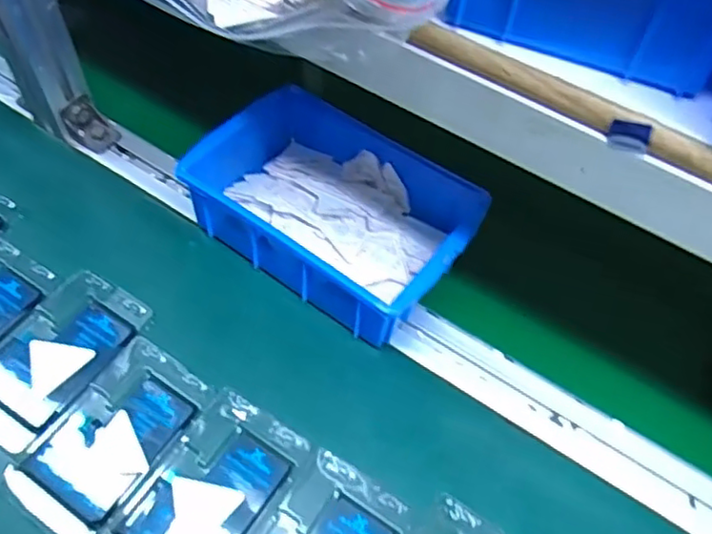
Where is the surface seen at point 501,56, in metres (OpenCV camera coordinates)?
(0.069, -0.099, 0.302)

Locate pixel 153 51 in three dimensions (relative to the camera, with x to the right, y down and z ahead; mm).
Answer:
(-217, -231, 685)

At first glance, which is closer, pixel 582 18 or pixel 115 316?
pixel 582 18

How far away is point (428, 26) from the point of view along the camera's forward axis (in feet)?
1.001

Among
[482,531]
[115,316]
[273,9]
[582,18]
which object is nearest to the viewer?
[582,18]

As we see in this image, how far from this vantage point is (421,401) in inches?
17.47

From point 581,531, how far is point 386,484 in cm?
12.5

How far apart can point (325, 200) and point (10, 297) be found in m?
0.237

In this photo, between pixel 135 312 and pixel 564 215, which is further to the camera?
pixel 564 215

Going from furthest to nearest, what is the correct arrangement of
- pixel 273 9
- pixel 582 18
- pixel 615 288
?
pixel 615 288 > pixel 273 9 > pixel 582 18

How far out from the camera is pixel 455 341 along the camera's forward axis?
0.474 meters

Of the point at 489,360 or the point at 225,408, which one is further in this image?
the point at 489,360

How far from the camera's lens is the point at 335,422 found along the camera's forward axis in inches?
16.85

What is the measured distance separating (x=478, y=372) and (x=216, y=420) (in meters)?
0.186

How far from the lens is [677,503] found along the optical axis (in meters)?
0.422

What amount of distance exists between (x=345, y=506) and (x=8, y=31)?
1.339 ft

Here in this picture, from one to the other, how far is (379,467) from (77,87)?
38.3 cm

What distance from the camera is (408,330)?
47.2cm

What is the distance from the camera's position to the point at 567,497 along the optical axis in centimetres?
41.4

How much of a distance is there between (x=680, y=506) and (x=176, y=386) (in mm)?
340

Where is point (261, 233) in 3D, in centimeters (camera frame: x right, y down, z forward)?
(-6.6, -2.4, 45.0)

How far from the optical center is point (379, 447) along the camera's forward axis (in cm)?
42.0

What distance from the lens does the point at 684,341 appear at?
1.645 ft
